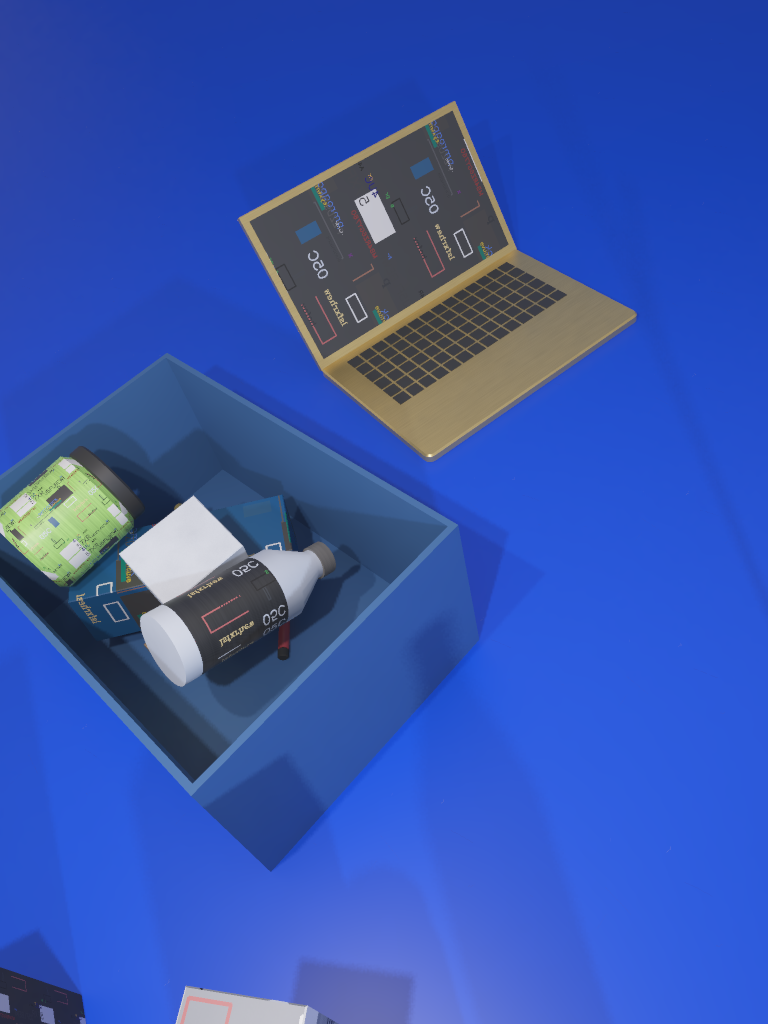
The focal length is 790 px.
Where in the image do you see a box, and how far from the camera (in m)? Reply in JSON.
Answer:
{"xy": [183, 551], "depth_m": 0.655}

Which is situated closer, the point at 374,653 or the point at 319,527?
the point at 374,653

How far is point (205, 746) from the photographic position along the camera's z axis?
697 mm

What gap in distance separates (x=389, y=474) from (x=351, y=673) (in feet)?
1.10

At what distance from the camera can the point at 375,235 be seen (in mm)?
980

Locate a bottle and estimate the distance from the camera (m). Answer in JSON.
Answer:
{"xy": [232, 610], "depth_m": 0.609}

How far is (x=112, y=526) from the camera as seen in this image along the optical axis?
0.69 meters

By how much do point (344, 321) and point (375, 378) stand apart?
0.09 m

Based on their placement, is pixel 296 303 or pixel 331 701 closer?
pixel 331 701

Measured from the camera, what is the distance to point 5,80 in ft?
6.25

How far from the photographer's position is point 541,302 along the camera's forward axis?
3.221ft

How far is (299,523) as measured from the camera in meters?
0.84

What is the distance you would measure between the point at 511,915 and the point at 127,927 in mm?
296

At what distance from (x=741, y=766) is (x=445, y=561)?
0.28 meters

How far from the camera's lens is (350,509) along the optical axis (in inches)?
27.91

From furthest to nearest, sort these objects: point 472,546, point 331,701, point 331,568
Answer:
point 472,546, point 331,568, point 331,701

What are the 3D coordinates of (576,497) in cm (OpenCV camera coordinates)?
(19.4, -1.5, 79.8)

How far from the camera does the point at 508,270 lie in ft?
3.40

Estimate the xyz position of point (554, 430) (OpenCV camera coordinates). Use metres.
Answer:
(0.185, -0.089, 0.861)
